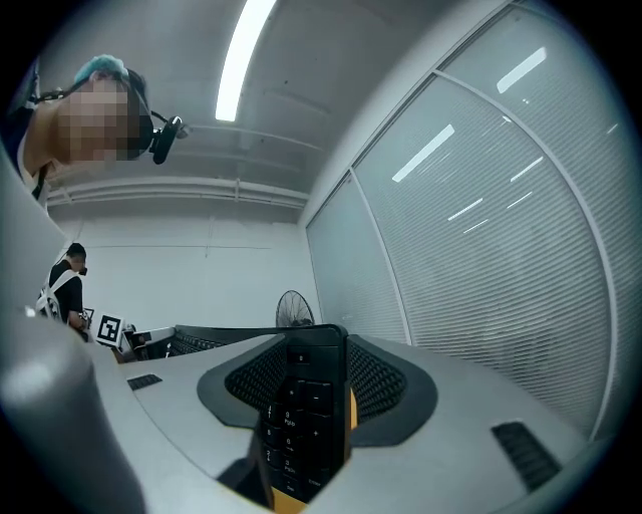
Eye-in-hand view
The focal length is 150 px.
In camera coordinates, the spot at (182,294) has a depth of 112 cm.
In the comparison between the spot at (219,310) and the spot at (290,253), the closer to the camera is the spot at (219,310).
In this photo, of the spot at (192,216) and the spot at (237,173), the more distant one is the spot at (237,173).
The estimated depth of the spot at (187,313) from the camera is 110 cm.
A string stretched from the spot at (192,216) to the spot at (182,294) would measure 82 cm.
